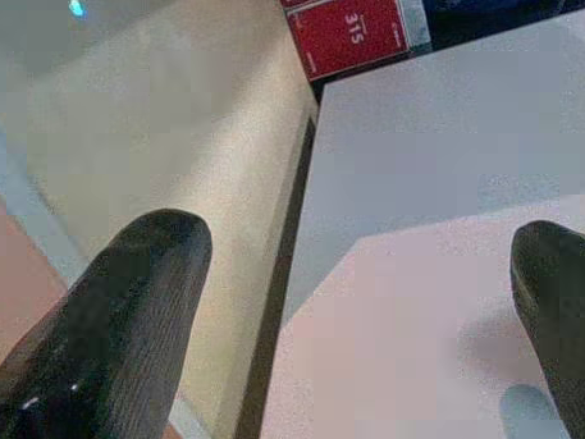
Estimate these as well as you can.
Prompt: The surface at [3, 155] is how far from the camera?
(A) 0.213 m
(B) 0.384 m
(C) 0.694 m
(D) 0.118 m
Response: A

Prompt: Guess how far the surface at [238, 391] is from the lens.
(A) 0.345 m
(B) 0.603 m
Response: A

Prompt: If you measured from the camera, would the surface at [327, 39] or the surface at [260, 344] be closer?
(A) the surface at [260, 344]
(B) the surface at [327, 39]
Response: A

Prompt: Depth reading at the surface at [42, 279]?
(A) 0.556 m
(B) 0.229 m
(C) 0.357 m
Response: B

